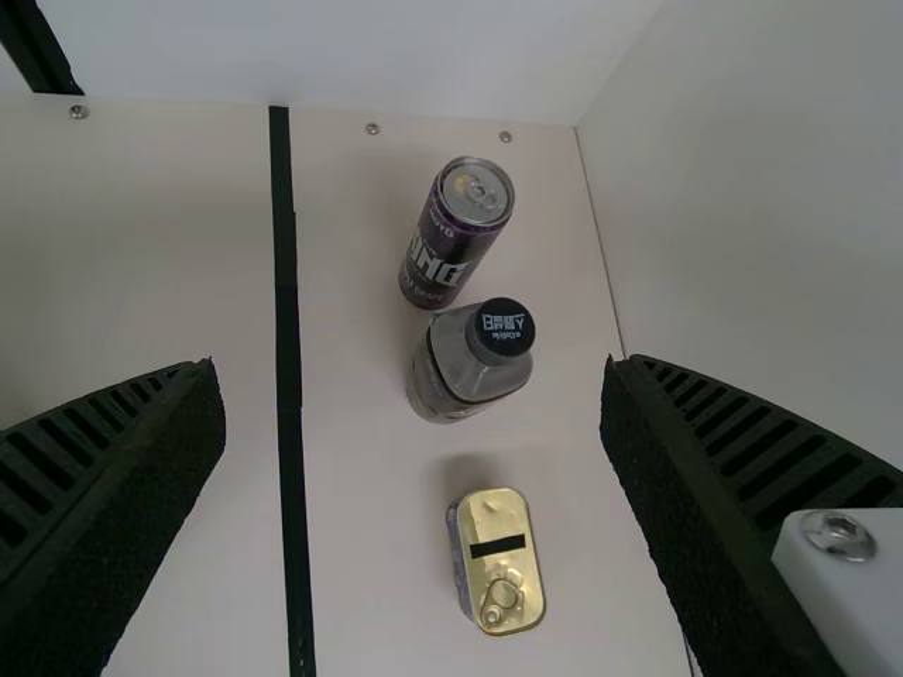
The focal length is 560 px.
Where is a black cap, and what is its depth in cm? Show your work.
Pixel: (500, 327)
Endpoints: (468, 343), (530, 316)
Span in the image = √((530 - 468)² + (343 - 316)²) = 68 px
Real span ≈ 4.2 cm
Distance = focal length × real span / span in the image = 560 × 4.2 / 68 = 34.6 cm
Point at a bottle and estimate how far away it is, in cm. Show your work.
Pixel: (471, 360)
Endpoints: (457, 310), (484, 407)
Span in the image = √((484 - 457)² + (407 - 310)²) = 101 px
Real span ≈ 6.7 cm
Distance = focal length × real span / span in the image = 560 × 6.7 / 101 = 37.1 cm
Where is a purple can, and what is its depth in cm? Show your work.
Pixel: (469, 205)
Endpoints: (419, 221), (488, 247)
Span in the image = √((488 - 419)² + (247 - 221)²) = 74 px
Real span ≈ 5.2 cm
Distance = focal length × real span / span in the image = 560 × 5.2 / 74 = 39.4 cm
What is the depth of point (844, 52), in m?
0.321
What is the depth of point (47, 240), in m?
0.437
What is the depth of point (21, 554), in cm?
6.5
